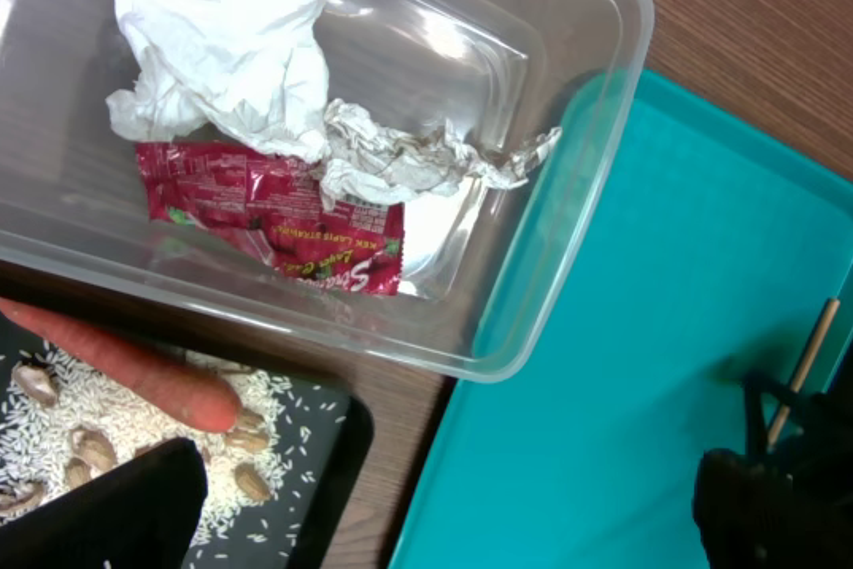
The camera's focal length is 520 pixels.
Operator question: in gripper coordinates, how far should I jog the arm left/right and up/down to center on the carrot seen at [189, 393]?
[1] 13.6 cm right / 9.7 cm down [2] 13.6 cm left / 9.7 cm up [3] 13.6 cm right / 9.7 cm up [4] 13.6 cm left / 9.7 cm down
4
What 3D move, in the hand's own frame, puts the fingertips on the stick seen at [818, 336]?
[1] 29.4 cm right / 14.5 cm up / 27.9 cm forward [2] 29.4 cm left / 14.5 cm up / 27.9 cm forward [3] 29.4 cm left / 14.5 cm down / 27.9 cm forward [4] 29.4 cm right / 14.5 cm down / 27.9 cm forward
4
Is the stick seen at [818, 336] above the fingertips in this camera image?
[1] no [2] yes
2
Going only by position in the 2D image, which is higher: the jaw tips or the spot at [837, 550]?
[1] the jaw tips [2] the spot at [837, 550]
1
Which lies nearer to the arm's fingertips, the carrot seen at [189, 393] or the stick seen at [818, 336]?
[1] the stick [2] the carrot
2
